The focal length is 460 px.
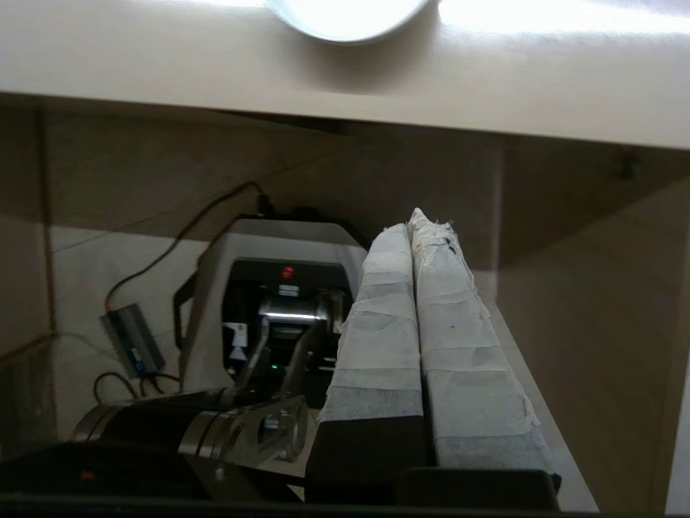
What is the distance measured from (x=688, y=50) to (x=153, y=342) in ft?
4.28

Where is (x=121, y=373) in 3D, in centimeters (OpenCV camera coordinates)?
(-62.8, 32.3, 133.0)

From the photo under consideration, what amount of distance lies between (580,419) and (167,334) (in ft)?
3.50

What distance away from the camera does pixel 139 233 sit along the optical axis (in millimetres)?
1297

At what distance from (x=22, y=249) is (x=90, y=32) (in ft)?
3.67

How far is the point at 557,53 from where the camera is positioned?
0.30m

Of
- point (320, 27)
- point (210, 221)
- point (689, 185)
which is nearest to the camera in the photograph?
point (320, 27)

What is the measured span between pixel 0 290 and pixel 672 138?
4.584 ft

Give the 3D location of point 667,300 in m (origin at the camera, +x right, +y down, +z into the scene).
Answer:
(0.274, 0.035, 0.374)

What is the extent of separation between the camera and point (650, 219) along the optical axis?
39.9 centimetres

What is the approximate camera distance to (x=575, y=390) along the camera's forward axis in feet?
1.91

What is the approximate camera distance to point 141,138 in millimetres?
1246

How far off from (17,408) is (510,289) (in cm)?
135.6

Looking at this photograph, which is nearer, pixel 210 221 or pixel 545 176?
pixel 545 176

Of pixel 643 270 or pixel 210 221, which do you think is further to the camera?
pixel 210 221

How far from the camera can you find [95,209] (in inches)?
51.22

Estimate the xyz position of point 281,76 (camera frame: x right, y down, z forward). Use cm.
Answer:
(-4.4, -12.6, 32.4)

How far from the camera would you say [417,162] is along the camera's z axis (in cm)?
119.2

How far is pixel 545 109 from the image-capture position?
1.005ft

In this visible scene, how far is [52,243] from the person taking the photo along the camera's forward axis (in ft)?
4.30

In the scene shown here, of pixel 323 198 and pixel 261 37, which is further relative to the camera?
pixel 323 198

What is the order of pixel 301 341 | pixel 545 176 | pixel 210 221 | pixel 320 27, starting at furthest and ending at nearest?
pixel 210 221, pixel 301 341, pixel 545 176, pixel 320 27

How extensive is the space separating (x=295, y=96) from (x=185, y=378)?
0.94 m
